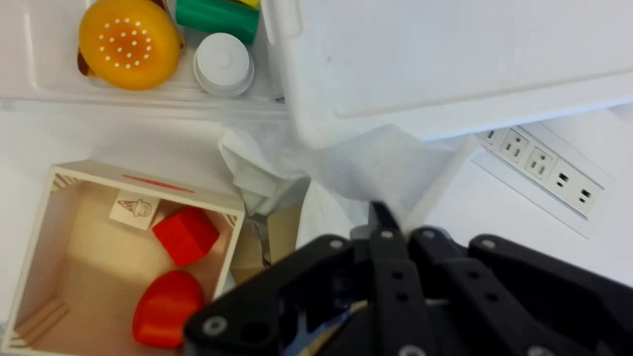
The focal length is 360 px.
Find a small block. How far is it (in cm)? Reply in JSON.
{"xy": [134, 208], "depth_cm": 28.9}
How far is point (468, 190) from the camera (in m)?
0.396
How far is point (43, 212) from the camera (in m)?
0.254
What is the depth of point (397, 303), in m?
0.086
